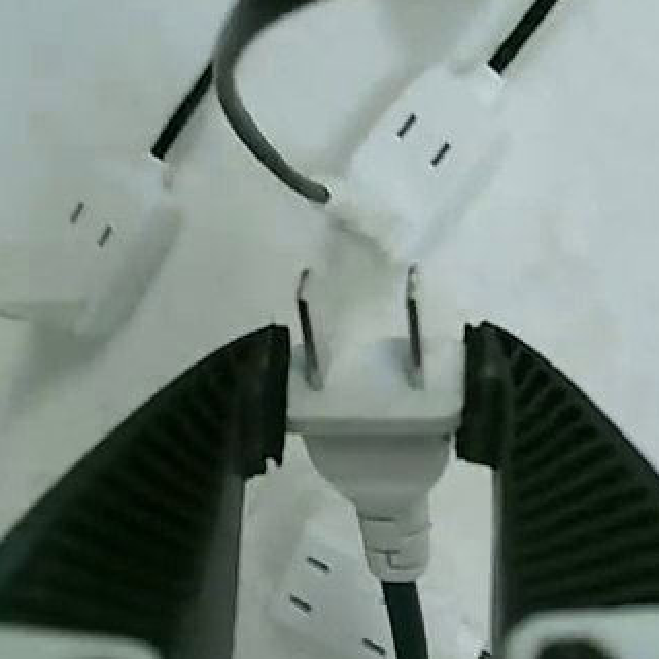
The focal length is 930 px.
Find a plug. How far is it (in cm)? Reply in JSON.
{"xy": [435, 145], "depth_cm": 25.5}
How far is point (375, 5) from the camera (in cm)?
26.7
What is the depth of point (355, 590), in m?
0.238
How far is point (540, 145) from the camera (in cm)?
25.3
